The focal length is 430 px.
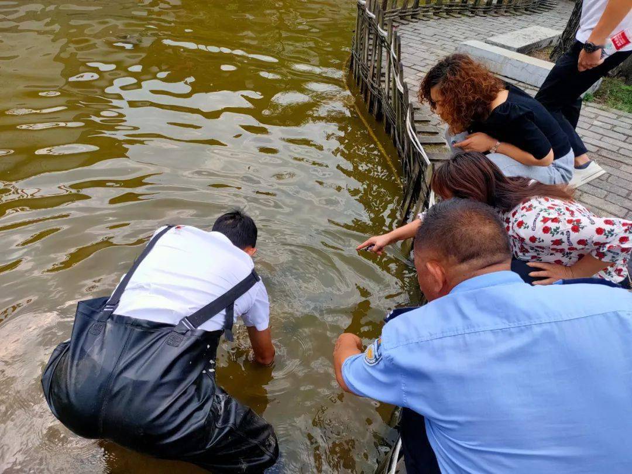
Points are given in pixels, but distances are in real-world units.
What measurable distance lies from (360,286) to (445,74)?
6.43ft

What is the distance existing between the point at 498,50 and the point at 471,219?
6884mm

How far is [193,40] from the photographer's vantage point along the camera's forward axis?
343 inches

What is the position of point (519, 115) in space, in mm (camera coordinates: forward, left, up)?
(2900, -1380, 824)

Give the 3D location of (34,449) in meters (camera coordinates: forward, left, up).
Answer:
(2.59, 1.71, -1.29)

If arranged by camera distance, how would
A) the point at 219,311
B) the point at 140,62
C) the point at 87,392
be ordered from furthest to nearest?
the point at 140,62 → the point at 219,311 → the point at 87,392

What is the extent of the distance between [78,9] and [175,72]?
3967mm

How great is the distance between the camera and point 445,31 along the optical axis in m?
9.70

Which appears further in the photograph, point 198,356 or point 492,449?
point 198,356

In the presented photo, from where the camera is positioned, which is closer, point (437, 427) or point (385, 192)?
point (437, 427)

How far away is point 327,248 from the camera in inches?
172

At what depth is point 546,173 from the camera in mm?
3133

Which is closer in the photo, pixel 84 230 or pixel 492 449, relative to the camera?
pixel 492 449

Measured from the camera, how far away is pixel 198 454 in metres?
2.05

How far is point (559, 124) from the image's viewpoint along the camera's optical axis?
136 inches

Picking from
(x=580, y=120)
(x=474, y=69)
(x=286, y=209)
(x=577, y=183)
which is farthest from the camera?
(x=580, y=120)

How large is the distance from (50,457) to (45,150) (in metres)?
3.99

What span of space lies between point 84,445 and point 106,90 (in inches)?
224

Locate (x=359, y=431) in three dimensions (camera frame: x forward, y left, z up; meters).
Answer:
(2.92, -0.30, -1.33)

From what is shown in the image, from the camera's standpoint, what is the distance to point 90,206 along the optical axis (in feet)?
14.9

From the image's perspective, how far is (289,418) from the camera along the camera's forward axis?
2980 mm

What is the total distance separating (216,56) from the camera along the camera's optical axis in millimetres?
8172

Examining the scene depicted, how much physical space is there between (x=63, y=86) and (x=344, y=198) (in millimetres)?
4959
